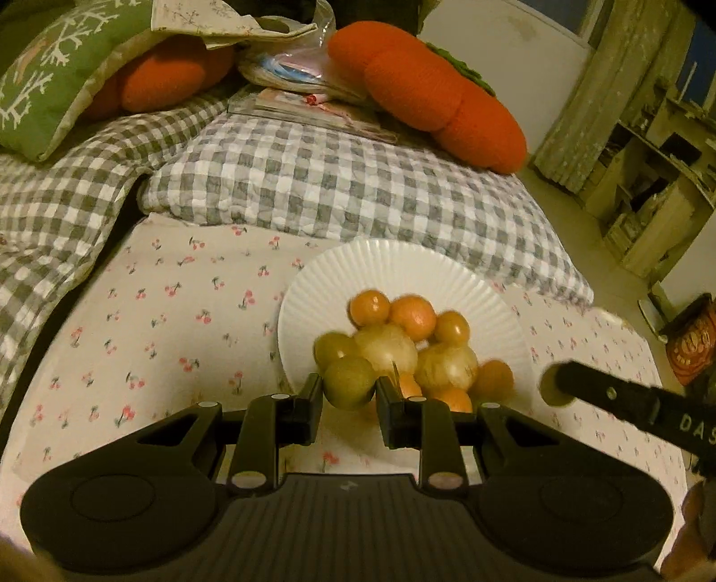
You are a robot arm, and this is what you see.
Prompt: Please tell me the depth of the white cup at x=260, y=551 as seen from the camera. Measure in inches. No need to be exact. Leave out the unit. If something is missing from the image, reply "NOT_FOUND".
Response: NOT_FOUND

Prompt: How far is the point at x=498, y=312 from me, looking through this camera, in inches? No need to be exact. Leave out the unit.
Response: 11

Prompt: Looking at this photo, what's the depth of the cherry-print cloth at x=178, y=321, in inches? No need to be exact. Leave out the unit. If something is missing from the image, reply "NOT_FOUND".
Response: 10

